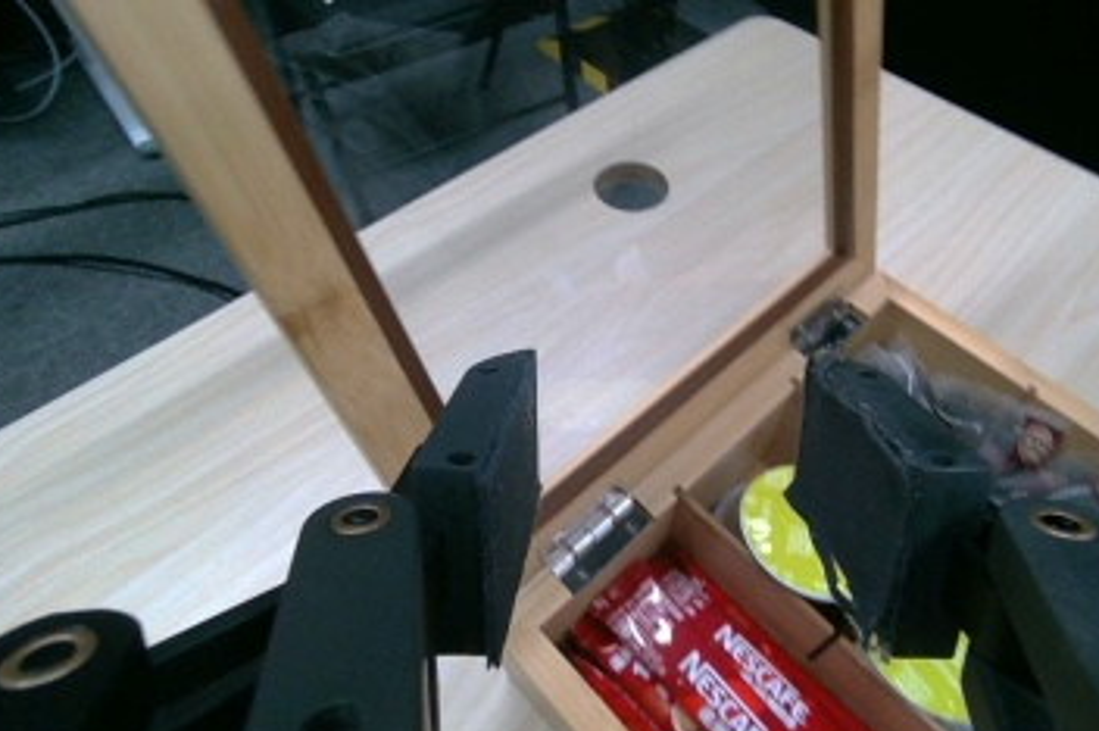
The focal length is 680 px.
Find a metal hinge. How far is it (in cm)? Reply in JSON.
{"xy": [597, 529], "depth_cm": 23.4}
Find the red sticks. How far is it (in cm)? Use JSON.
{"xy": [704, 663], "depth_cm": 22.6}
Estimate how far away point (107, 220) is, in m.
1.29
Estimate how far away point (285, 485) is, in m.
0.32
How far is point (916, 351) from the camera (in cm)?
30.3
